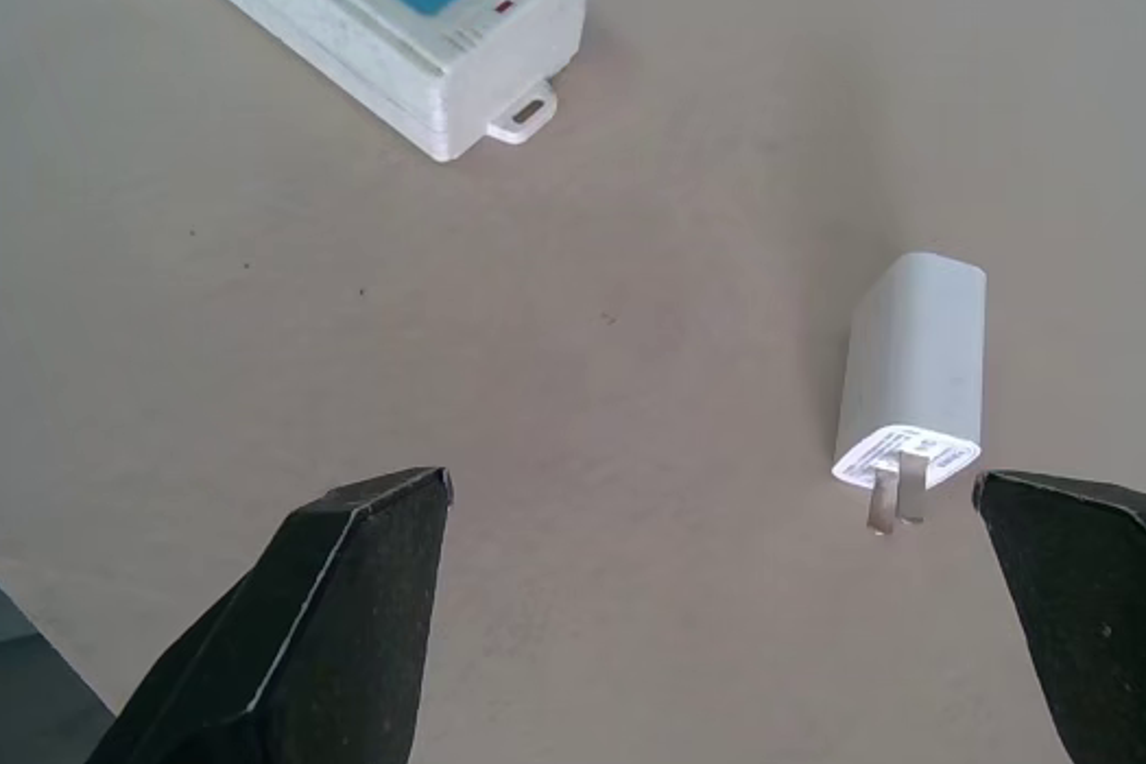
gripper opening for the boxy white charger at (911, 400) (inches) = 1.4
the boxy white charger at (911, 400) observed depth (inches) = 7.8
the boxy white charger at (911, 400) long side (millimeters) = 66
